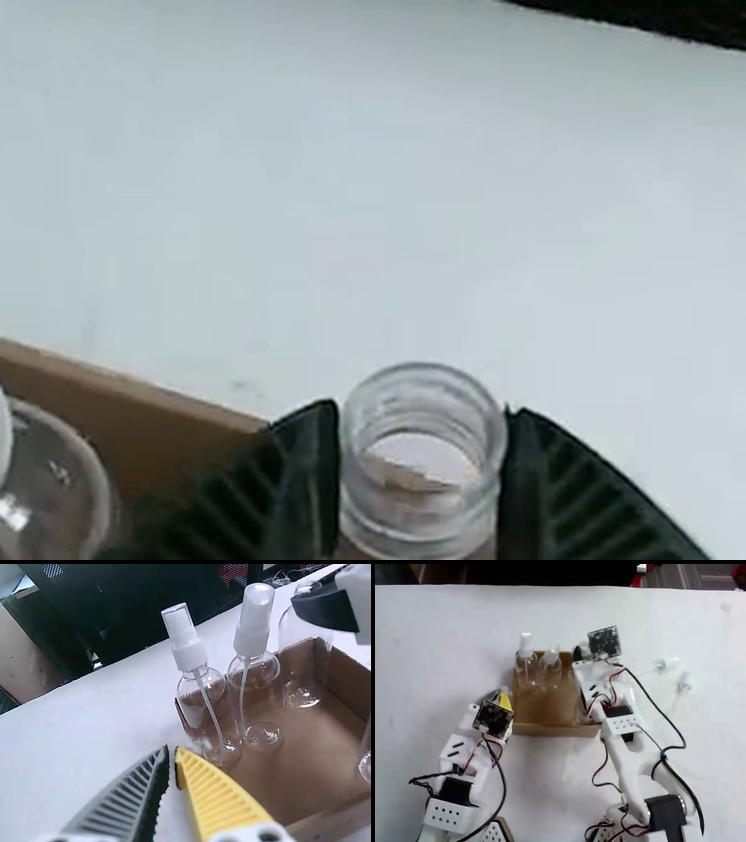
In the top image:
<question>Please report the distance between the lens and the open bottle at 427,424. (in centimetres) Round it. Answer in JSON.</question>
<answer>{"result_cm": 15}</answer>
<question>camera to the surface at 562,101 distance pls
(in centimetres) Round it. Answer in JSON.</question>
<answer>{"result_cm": 40}</answer>
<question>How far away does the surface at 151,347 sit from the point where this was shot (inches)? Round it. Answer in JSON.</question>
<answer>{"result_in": 12}</answer>
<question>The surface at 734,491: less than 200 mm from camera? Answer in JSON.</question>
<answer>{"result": false}</answer>
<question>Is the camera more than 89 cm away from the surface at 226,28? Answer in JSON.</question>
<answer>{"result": false}</answer>
